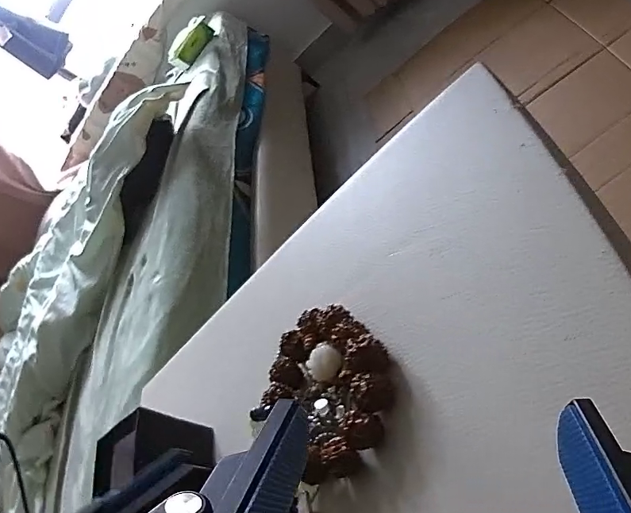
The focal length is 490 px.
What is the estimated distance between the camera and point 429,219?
9.21 inches

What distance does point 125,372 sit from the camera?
562 mm

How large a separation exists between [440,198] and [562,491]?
150mm

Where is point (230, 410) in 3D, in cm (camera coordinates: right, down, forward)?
(-6.1, 10.2, 31.9)

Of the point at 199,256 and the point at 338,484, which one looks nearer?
the point at 338,484

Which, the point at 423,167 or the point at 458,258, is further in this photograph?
the point at 423,167

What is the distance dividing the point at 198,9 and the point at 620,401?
176.5 centimetres

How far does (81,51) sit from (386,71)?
203.8cm

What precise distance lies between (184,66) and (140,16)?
3.508 feet

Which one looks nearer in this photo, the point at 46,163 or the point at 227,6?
the point at 227,6

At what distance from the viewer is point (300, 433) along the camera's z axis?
0.110 meters

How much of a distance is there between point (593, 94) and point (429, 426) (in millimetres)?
757

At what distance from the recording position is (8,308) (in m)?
1.493

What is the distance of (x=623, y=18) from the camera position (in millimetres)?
714

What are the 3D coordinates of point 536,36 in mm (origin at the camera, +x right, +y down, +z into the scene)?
(445, -481, 891)

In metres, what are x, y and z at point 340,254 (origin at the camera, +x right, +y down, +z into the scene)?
(0.014, -0.001, 0.286)

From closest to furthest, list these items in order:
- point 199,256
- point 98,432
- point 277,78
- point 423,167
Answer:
1. point 423,167
2. point 98,432
3. point 199,256
4. point 277,78

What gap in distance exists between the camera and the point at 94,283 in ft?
2.601

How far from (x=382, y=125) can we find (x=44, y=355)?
94.0 centimetres

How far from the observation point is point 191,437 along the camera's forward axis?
0.313 m

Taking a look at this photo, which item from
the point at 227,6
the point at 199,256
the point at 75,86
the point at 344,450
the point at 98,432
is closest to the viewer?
the point at 344,450

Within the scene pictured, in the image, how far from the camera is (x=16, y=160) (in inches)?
68.04

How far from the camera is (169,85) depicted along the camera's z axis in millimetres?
879
